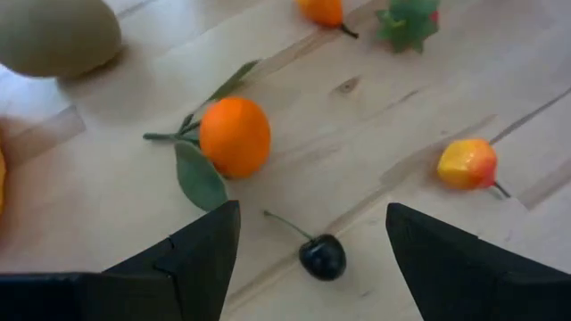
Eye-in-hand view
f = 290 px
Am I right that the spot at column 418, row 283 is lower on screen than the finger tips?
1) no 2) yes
2) yes
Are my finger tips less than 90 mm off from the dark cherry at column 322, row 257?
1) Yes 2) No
1) Yes
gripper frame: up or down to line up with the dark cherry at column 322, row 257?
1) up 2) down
2) down
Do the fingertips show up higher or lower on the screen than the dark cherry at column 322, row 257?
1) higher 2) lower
1) higher
